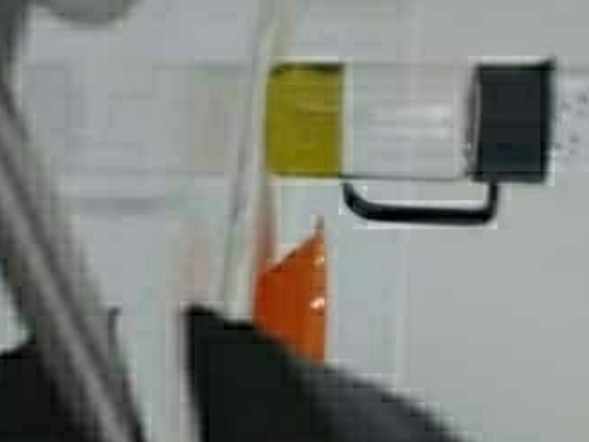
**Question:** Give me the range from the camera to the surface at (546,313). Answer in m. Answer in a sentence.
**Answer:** The surface at (546,313) is at a depth of 0.878m.

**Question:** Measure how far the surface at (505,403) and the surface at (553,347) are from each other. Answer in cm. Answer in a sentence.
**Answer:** The 3D distance between the surface at (505,403) and the surface at (553,347) comes to 6.5cm.

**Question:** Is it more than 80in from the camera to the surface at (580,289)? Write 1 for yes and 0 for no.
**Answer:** 0

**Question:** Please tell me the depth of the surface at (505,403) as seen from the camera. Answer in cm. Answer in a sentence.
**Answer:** The surface at (505,403) appears at a camera distance of 93.0cm.

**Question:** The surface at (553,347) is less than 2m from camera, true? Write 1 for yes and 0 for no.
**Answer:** 1

